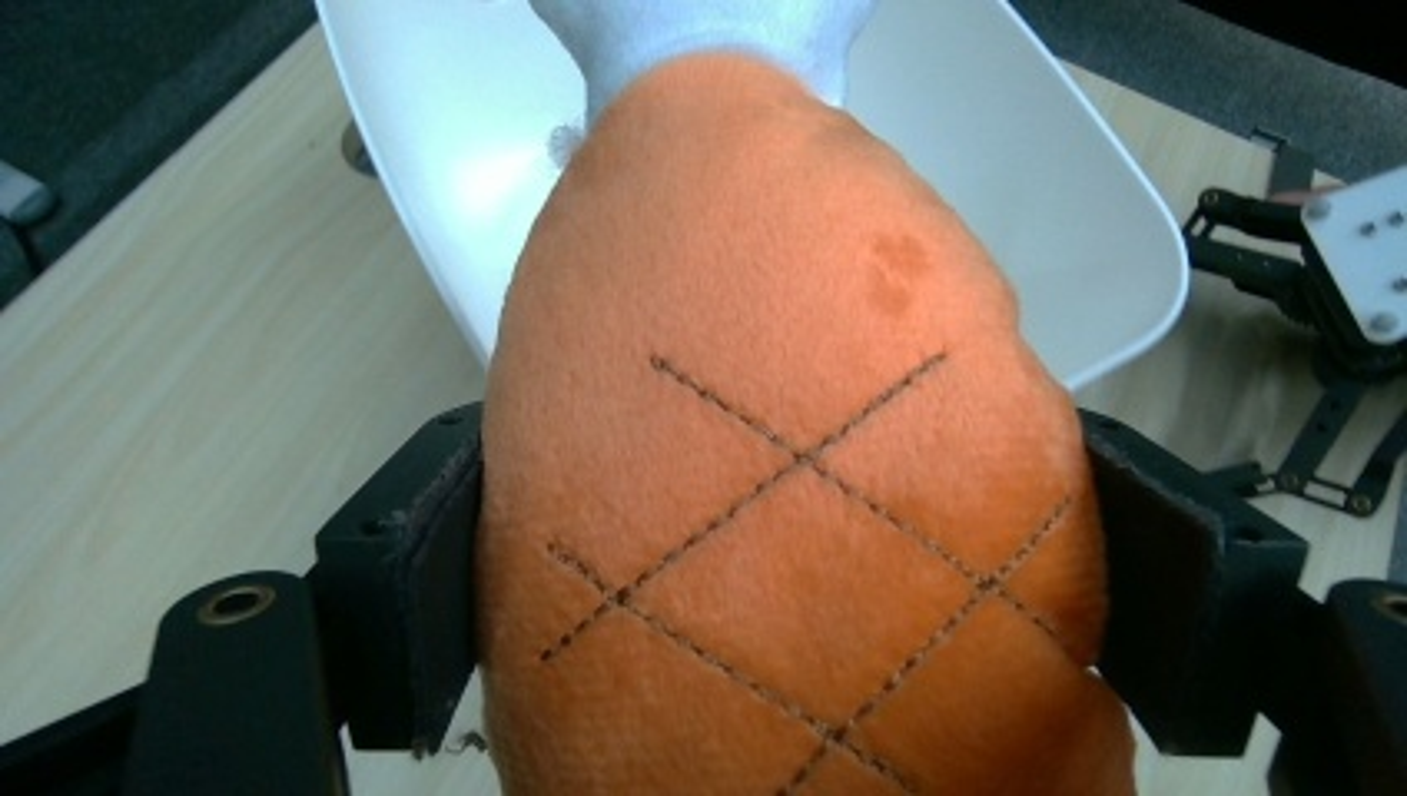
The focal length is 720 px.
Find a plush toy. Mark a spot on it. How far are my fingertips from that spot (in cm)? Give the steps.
Where the fingertips would meet: pixel (765, 446), depth ≈ 11.4 cm
Plush toy: pixel (788, 601), depth ≈ 6.7 cm
Forward = object depth − fingertip depth = 6.7 − 11.4 = -4.7 cm
Right of the fingertips ≈ -0.2 cm
Down from the fingertips ≈ 1.1 cm
Straight-line distance = √(forward² + right² + down²) = √((-4.7)² + (-0.2)² + 1.1²) = 4.8 cm
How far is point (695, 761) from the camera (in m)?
0.066
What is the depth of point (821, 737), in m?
0.066
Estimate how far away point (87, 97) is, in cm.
119.1
